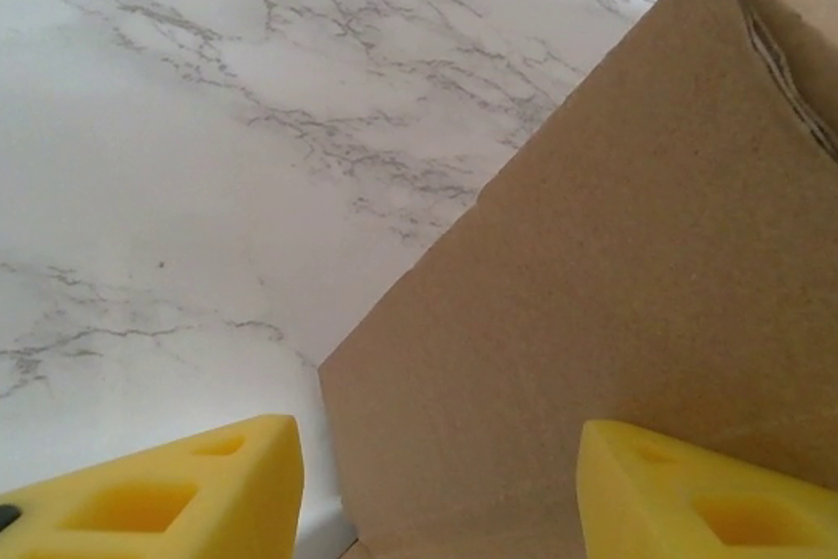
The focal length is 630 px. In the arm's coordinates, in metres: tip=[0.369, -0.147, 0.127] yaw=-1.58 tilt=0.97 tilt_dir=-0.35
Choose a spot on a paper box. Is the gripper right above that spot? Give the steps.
Paper box: pixel (648, 276)
Where the gripper would land: (280, 474)
Offset right in the image ≈ 0.019 m
Offset up in the image ≈ 0.022 m
Image right, in the arm's axes = (cos(yaw), sin(yaw)) = (cos(-1.58), sin(-1.58)) = (-0.009, -1.000)
Image up, in the arm's axes = (-sin(yaw), cos(yaw)) = (1.000, -0.009)
Move = offset right * image right + offset up * image up = 0.019 * (-0.009, -1.000) + 0.022 * (1.000, -0.009) = (0.022, -0.019) m
Goal = tip + move = (0.369, -0.147) + (0.022, -0.019) = (0.391, -0.166) m
Distance to move = sqrt(0.022^2 + (-0.019)^2) = 0.029 m
Lined up (within 0.02 m)? 0.029 >= 0.02, so no
